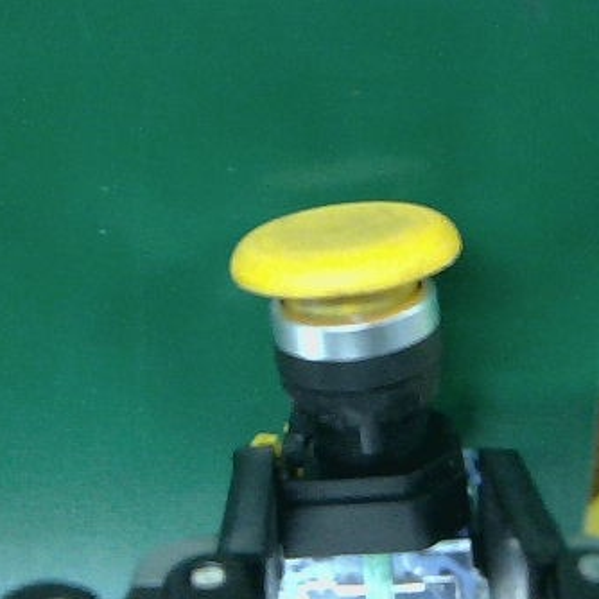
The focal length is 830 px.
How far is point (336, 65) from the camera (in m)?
0.157
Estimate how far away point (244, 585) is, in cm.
11.0
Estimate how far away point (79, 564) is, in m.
0.182
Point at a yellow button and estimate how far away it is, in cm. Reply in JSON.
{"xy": [354, 248], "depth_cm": 14.0}
